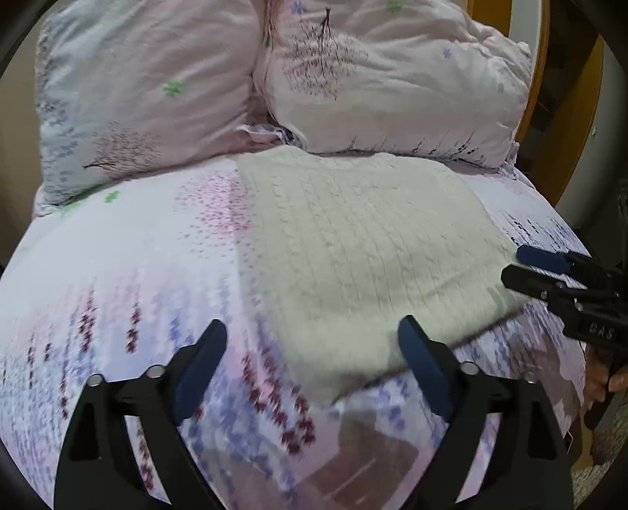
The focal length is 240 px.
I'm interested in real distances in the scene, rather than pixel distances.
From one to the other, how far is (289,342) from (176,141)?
292 mm

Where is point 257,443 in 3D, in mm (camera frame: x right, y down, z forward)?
(-31, 106, 103)

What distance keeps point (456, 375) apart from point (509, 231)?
12.87 inches

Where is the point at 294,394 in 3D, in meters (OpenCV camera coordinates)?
(-0.011, 0.082, 0.126)

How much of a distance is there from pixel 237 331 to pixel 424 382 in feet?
0.392

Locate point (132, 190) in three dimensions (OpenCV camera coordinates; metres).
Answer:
(-0.239, -0.086, 0.248)

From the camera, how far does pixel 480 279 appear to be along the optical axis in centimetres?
14.8

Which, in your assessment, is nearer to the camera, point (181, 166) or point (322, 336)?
point (322, 336)

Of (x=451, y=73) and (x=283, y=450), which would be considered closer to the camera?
(x=283, y=450)

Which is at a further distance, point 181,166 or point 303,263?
point 181,166

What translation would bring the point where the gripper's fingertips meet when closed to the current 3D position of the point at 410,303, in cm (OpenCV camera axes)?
(5.7, -0.7, 0.1)

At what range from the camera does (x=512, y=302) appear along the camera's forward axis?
0.140 metres

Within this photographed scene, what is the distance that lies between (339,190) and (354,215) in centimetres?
3.0

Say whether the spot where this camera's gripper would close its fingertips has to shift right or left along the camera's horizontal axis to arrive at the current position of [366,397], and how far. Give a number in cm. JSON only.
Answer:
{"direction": "right", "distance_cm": 3.2}

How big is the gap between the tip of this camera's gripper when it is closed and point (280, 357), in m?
0.037

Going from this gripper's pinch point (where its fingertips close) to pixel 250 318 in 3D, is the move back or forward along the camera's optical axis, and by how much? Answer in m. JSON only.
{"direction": "forward", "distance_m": 0.029}

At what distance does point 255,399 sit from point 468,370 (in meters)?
0.114

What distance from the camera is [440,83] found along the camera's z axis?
25.1 cm

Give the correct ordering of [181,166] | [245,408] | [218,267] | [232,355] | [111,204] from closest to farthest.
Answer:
[245,408] → [232,355] → [218,267] → [111,204] → [181,166]

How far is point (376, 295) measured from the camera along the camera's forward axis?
0.130 metres

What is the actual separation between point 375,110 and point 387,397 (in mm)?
326

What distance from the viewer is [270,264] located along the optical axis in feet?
0.438

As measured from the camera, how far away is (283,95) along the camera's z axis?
275 mm

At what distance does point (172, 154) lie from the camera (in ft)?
0.878

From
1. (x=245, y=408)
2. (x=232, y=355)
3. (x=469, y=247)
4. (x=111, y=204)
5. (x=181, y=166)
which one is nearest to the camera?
(x=245, y=408)

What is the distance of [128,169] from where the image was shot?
25.4 centimetres

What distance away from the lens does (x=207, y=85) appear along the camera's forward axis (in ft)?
0.759
